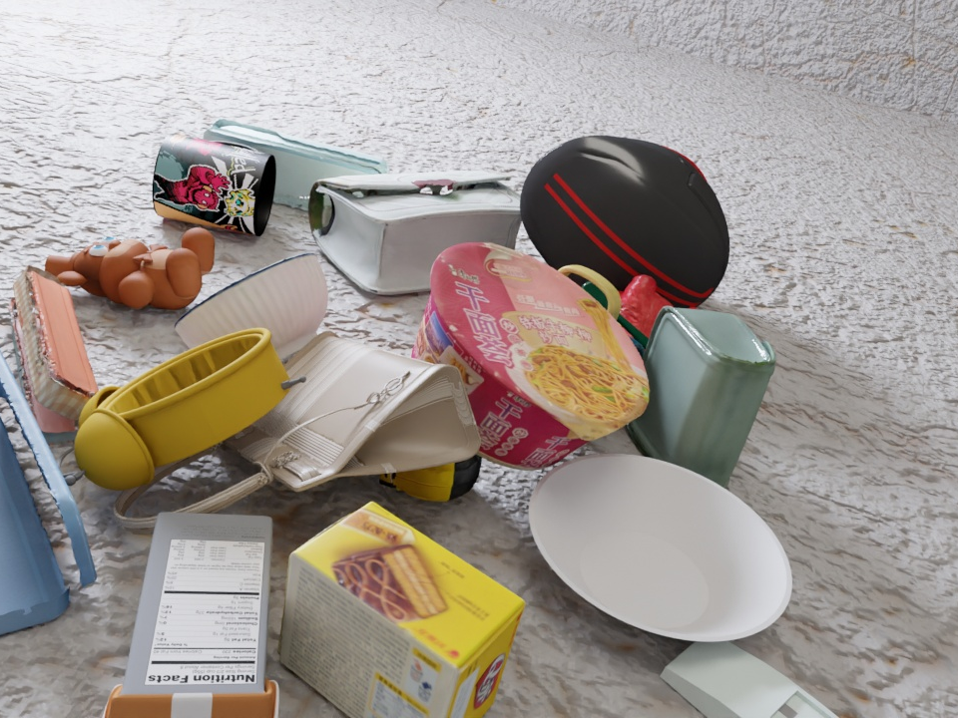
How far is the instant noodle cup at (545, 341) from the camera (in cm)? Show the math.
Edges: (412, 355), (640, 355)
Actual span ≈ 16.3 cm
Apparent span = 640 − 412 = 228 px
Focal length ≈ 920 px
Distance = focal length × actual span ÷ apparent span = 920 × 16.3 ÷ 228 = 65.8 cm
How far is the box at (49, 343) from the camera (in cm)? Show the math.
Edges: (22, 271), (71, 437)
Actual span ≈ 12.4 cm
Apparent span = √((71 − 22)² + (437 − 271)²) = 173 px
Distance = focal length × actual span ÷ apparent span = 920 × 12.4 ÷ 173 = 65.9 cm
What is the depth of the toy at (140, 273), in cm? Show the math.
Edges: (46, 271), (215, 245)
Actual span ≈ 14.0 cm
Apparent span = √((215 − 46)² + (271 − 245)²) = 171 px
Distance = focal length × actual span ÷ apparent span = 920 × 14.0 ÷ 171 = 75.3 cm
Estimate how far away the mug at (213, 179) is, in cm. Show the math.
Edges: (153, 174), (274, 195)
Actual span ≈ 12.3 cm
Apparent span = √((274 − 153)² + (195 − 174)²) = 123 px
Distance = focal length × actual span ÷ apparent span = 920 × 12.3 ÷ 123 = 92.0 cm
